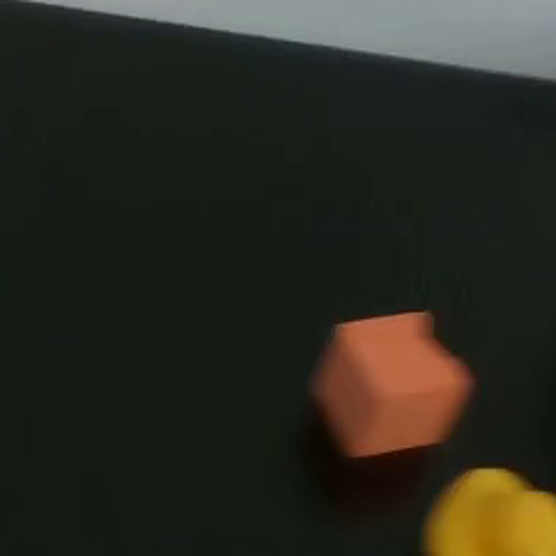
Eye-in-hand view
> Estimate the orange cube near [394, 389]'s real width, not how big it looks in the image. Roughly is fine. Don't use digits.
Sixty-one millimetres
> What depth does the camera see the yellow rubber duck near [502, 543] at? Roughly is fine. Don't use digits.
Five hundred four millimetres
